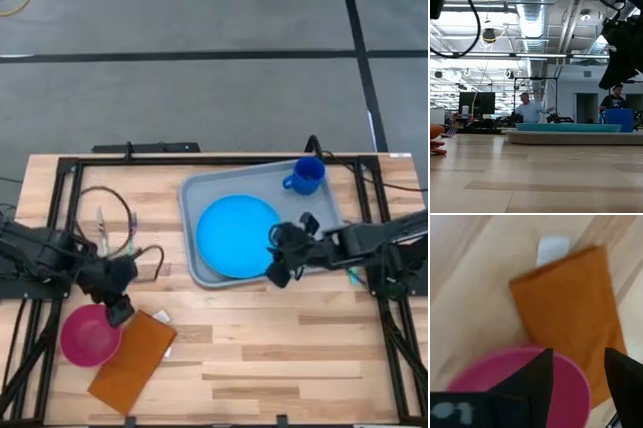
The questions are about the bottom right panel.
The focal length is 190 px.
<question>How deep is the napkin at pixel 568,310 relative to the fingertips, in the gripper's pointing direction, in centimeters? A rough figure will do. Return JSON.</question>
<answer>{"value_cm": 13}</answer>
